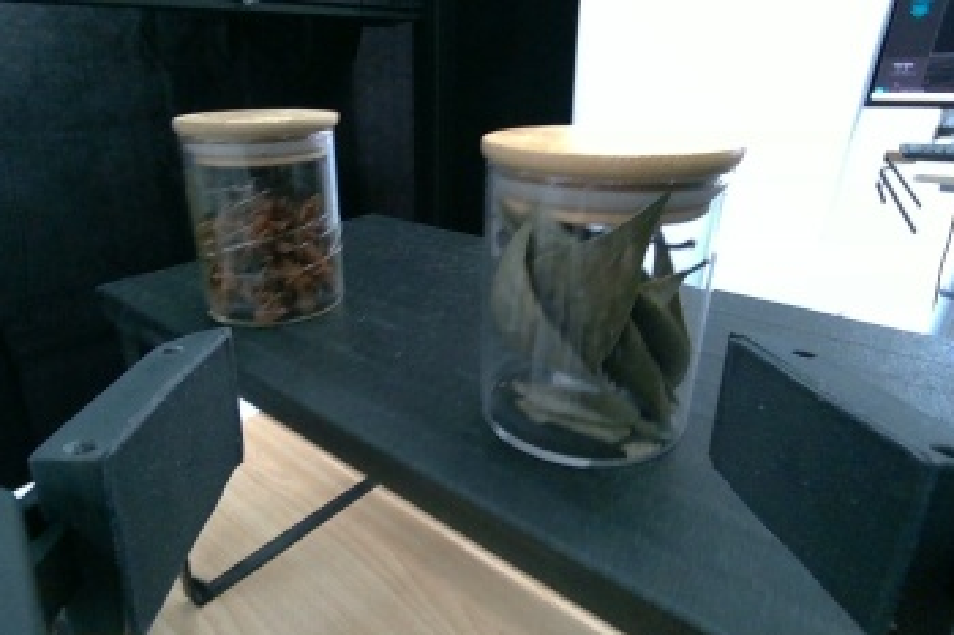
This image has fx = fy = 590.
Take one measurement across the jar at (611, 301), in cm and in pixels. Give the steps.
Actual span ~ 6.0 cm
Opposite edges: (486, 285), (705, 313)
Apparent span = sqrt((705 - 486)**2 + (313 - 285)**2) = 221 px
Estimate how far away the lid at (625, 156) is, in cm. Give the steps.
Actual span ~ 6.0 cm
Opposite edges: (483, 146), (733, 164)
Apparent span = sqrt((733 - 483)**2 + (164 - 146)**2) = 251 px
Distance from the camera = focal length * actual span / apparent span = 590 * 6.0 / 251 = 14.1 cm
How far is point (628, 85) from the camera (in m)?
1.632
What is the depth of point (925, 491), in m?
0.060
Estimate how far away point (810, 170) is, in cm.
146.6
